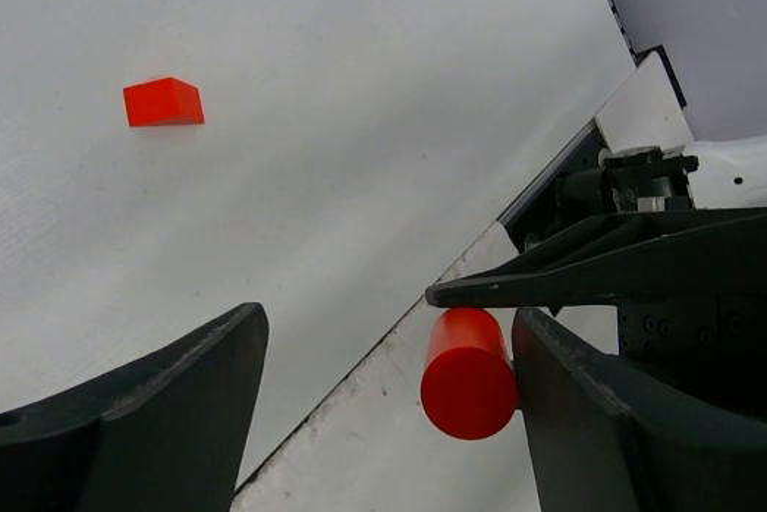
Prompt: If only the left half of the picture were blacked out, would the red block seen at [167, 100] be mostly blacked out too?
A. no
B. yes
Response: B.

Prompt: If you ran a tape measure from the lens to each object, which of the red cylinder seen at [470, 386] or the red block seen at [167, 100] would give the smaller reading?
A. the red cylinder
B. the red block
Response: A.

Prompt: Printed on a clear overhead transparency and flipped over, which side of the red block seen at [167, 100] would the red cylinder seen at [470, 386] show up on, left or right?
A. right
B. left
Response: B.

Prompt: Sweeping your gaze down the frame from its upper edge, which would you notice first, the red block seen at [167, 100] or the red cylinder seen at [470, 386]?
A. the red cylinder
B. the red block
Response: B.

